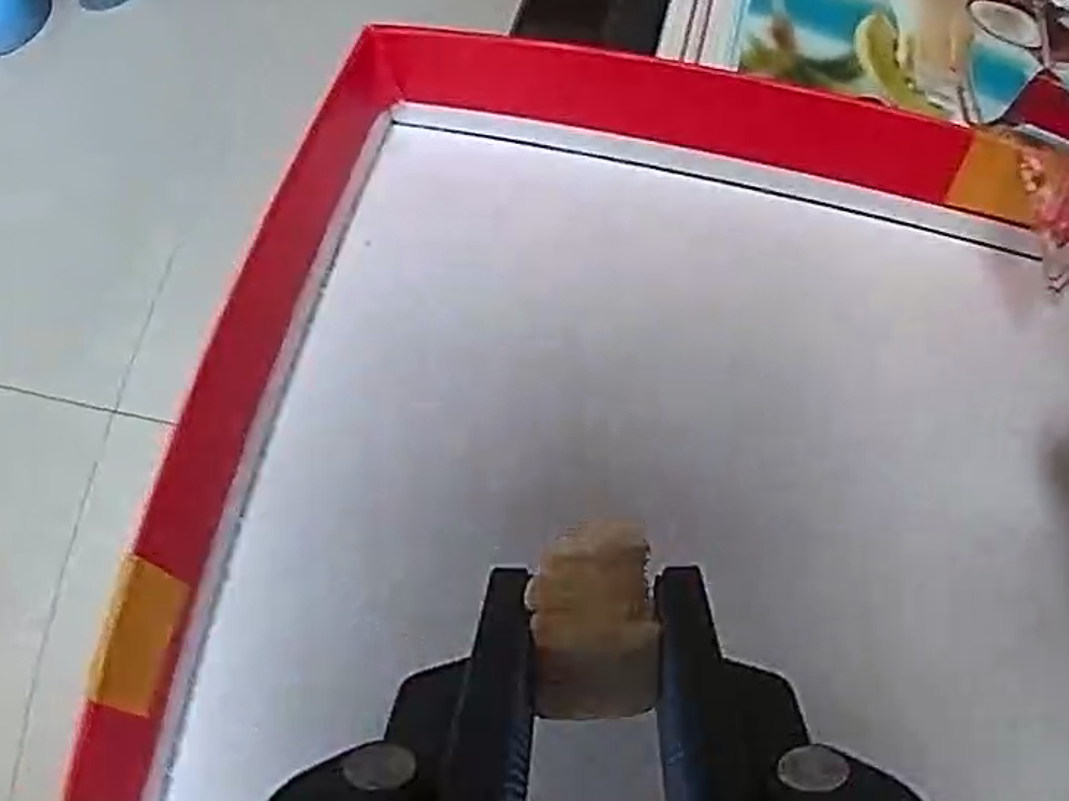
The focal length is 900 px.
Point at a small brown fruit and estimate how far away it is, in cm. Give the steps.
Pixel: (591, 634)
Endpoints: (586, 523), (601, 719)
Apparent size = √((601 - 586)² + (719 - 523)²) = 197 px
Actual size ≈ 2.5 cm
Depth = focal length · actual size / apparent size = 900 · 2.5 / 197 = 11.4 cm
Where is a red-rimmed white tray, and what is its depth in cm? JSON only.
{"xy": [599, 106], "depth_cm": 18.1}
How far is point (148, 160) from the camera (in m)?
1.129
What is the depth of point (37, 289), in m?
1.042
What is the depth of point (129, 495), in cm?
92.7
